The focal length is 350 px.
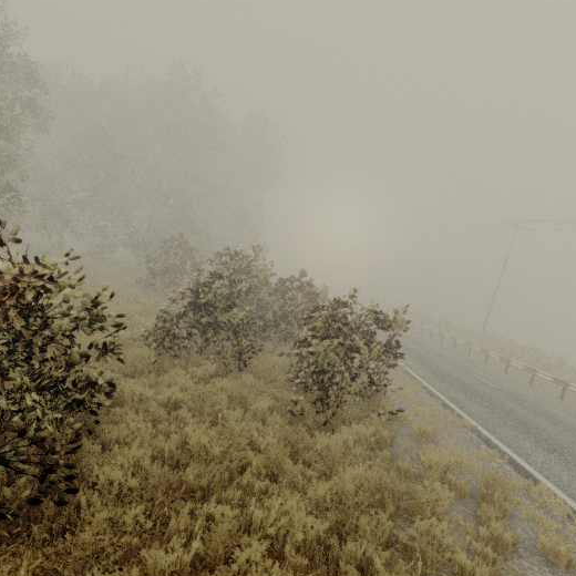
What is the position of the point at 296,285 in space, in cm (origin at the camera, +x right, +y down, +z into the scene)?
(32, -9, 1328)

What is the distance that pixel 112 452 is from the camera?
5003 mm

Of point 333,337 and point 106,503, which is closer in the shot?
point 106,503

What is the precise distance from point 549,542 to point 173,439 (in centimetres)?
564

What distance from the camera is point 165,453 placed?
5269 millimetres

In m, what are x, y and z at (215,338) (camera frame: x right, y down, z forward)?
(-1.92, 1.35, 9.49)

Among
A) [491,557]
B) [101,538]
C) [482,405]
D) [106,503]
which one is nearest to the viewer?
[101,538]

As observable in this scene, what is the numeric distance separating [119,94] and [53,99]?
4791mm

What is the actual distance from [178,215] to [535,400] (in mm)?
25848

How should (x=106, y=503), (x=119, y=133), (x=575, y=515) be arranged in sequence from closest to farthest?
1. (x=106, y=503)
2. (x=575, y=515)
3. (x=119, y=133)

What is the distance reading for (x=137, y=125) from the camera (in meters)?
29.7

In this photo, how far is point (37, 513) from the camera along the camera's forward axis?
3795mm

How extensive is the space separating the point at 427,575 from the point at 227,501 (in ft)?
8.49

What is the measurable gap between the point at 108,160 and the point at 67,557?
29.3 m

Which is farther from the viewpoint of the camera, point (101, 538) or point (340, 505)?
point (340, 505)

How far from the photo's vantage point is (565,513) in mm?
5913

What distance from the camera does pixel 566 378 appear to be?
62.4 ft

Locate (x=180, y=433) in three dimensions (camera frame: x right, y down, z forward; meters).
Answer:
(-1.88, 2.55, 6.26)

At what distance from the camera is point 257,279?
13172 mm

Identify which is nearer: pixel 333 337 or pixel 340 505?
pixel 340 505

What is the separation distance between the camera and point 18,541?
147 inches

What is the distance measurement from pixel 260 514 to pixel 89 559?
6.06 feet
